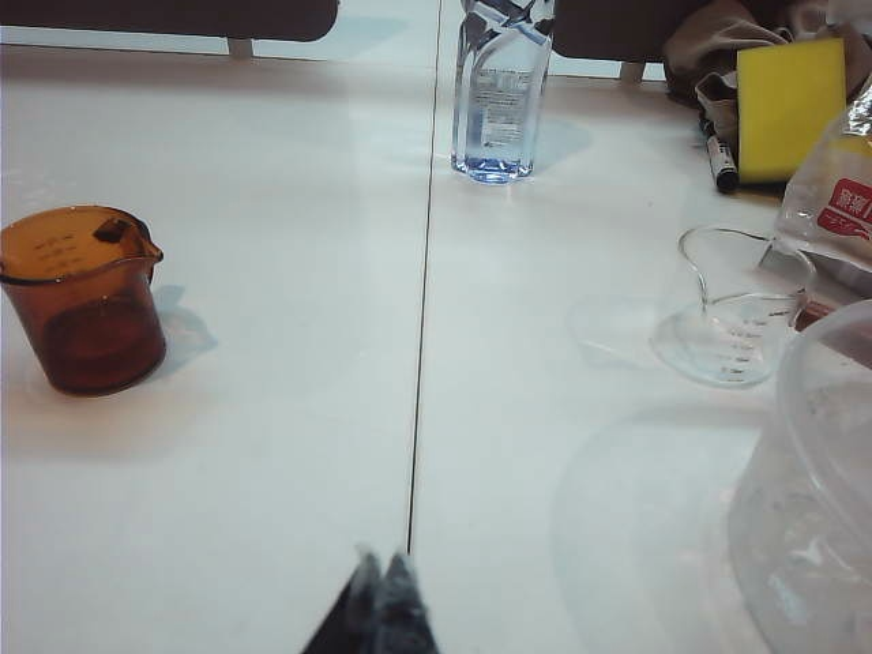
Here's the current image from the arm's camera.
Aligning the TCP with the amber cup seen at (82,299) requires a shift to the left.
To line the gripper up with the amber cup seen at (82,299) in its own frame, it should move 134 millimetres left and 36 millimetres down.
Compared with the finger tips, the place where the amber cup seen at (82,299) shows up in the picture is higher.
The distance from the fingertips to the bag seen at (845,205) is 350 millimetres.
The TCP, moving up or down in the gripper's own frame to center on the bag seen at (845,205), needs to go 40 millimetres down.
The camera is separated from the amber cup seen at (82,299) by 241 millimetres.
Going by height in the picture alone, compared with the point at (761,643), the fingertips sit higher.
